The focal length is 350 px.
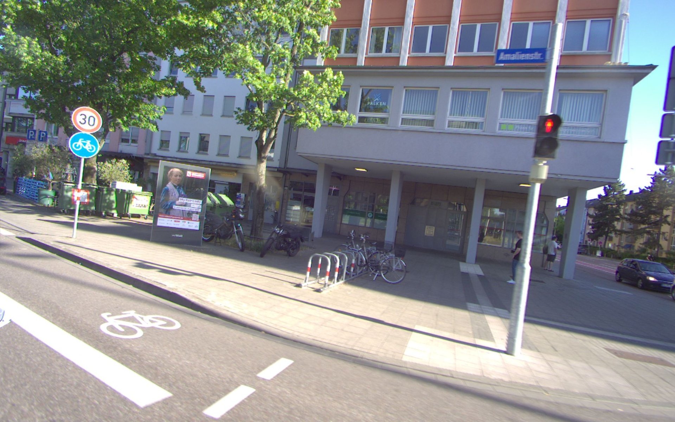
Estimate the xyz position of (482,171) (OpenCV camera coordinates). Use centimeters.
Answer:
(605, -198, 1461)

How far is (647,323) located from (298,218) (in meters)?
19.6

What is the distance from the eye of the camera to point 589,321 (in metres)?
7.89

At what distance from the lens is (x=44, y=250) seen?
7480mm

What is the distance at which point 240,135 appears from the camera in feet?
86.5

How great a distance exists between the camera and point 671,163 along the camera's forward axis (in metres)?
7.25

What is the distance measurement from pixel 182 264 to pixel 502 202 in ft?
60.8

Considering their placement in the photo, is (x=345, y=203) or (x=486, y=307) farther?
(x=345, y=203)

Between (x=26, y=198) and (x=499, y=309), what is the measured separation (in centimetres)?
2342

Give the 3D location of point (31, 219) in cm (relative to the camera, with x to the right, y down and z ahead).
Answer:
(-1074, -4, 1210)

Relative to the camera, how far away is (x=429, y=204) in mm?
21699

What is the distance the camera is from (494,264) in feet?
59.1

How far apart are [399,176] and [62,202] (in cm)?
1486

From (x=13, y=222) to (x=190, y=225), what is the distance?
569 centimetres

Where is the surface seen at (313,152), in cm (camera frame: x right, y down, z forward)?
(-126, -320, 1695)

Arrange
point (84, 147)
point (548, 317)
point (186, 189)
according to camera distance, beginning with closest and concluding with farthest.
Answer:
point (548, 317), point (84, 147), point (186, 189)

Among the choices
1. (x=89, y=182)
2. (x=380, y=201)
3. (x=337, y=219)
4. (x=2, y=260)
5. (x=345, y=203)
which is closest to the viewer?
(x=2, y=260)

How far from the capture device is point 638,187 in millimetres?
58548

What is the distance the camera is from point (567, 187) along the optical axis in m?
16.0

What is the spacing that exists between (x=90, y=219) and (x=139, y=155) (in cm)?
1591

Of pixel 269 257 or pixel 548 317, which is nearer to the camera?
pixel 548 317

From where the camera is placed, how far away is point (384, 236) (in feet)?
74.4

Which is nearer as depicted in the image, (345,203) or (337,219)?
(337,219)
